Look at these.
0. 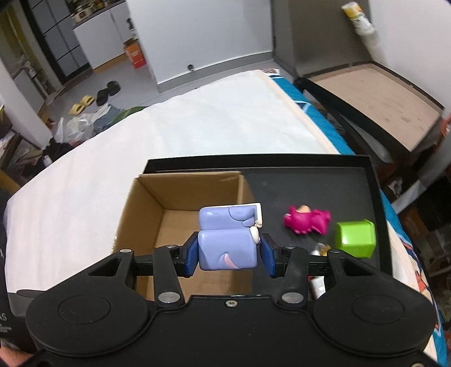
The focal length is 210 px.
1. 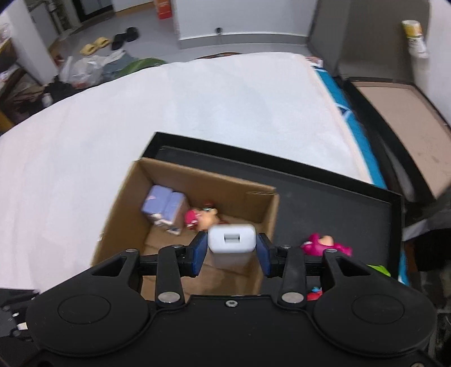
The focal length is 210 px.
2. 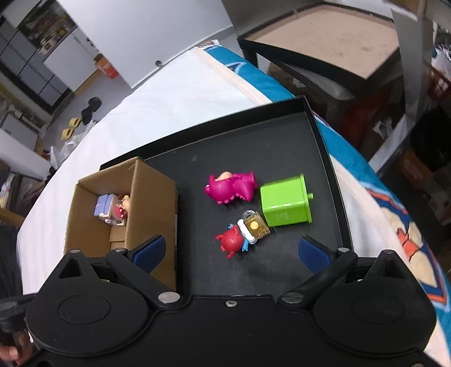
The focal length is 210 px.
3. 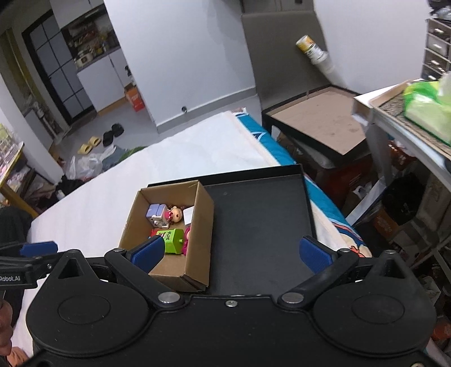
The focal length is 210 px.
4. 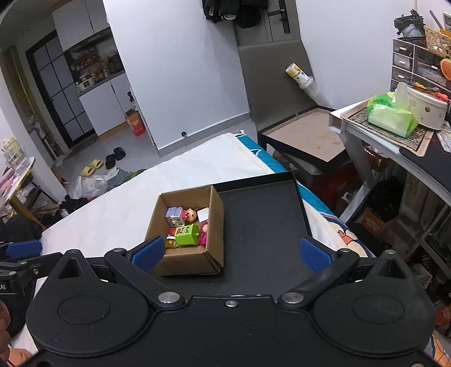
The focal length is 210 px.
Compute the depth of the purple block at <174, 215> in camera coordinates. About 540 mm
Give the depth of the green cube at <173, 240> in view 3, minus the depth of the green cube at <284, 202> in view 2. 184 mm
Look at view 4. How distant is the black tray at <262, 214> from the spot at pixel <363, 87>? About 716 mm
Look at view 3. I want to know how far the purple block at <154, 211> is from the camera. About 458 mm
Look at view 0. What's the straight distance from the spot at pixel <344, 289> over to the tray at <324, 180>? About 308 mm
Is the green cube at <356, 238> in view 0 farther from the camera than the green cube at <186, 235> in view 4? No
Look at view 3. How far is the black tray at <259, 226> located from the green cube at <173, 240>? About 179 mm
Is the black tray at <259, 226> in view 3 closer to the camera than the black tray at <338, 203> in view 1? No
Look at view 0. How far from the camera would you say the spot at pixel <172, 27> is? About 1031 mm
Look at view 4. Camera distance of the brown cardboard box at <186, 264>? About 402 mm
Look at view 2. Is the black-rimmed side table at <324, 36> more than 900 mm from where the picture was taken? No
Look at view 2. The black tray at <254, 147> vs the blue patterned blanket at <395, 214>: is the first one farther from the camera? Yes
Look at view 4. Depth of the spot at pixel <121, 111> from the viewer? About 2437 mm
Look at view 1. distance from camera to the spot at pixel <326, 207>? About 287 mm
